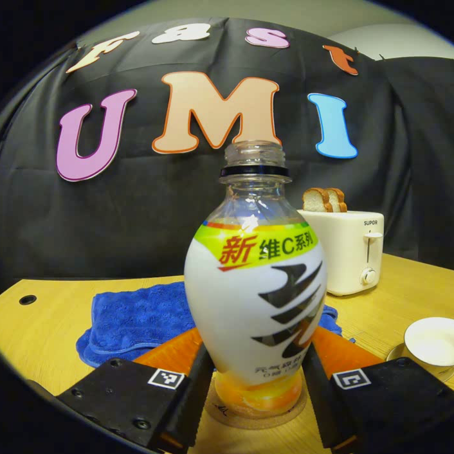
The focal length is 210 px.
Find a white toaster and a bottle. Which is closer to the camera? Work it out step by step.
White toaster: at (350, 230), depth ≈ 30.8 cm
Bottle: at (255, 262), depth ≈ 7.3 cm
Comparison: 7.3 < 30.8
Closer: bottle
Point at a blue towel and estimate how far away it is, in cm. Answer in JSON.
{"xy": [141, 317], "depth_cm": 22.0}
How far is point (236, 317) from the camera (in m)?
0.075
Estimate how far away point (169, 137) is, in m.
0.444
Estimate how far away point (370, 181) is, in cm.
70.3
